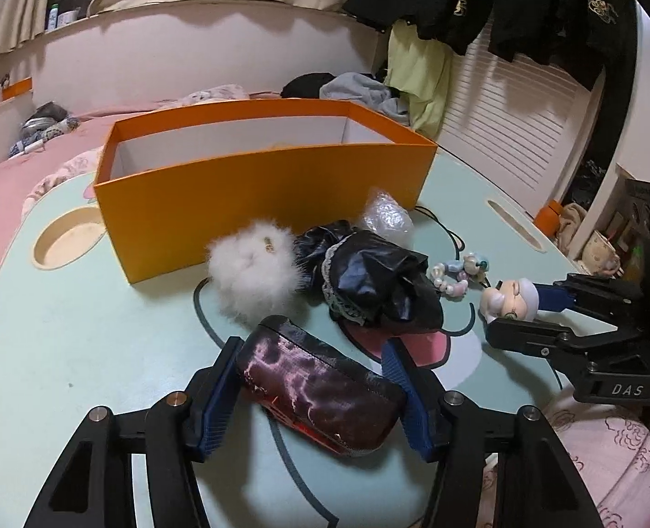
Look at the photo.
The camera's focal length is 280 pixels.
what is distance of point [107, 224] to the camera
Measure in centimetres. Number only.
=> 10.6
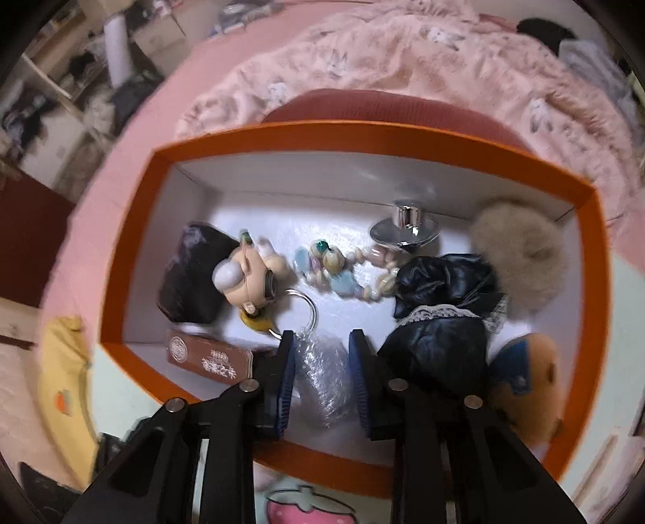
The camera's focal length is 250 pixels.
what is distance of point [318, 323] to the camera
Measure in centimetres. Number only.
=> 13.5
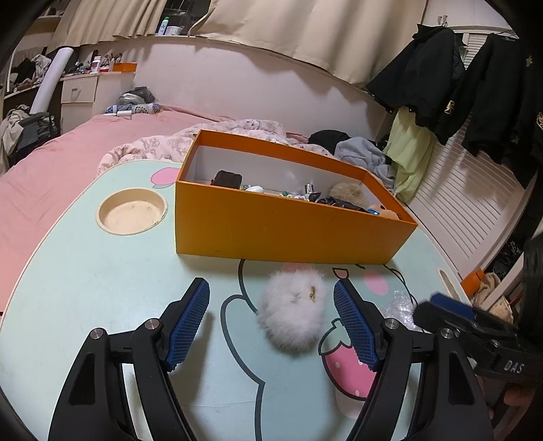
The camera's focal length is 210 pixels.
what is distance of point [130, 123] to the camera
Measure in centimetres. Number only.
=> 82.2
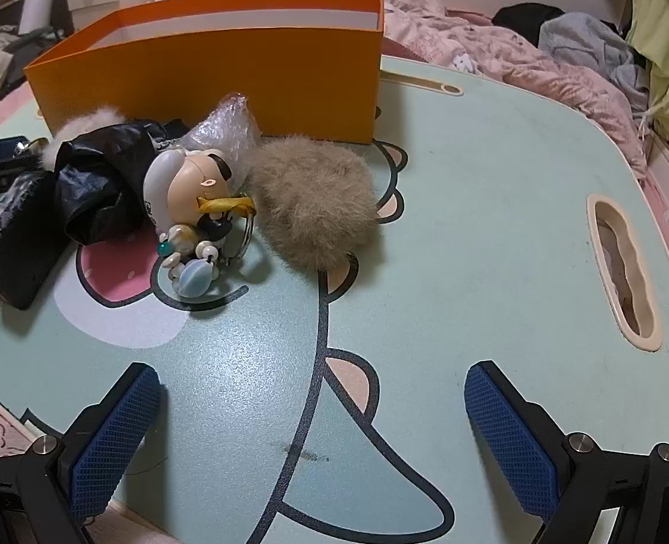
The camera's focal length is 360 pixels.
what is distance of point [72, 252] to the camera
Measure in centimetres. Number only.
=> 14.1
